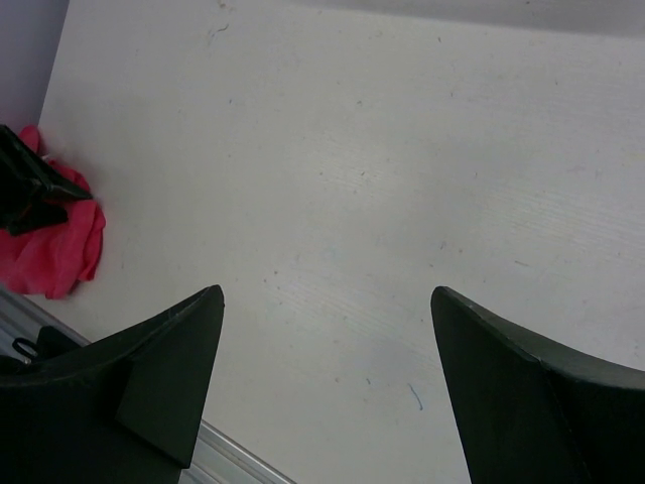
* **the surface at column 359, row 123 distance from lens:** 38.2 centimeters.
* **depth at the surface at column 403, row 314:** 35.5 centimeters.
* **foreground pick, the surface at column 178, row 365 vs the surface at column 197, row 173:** The surface at column 178, row 365.
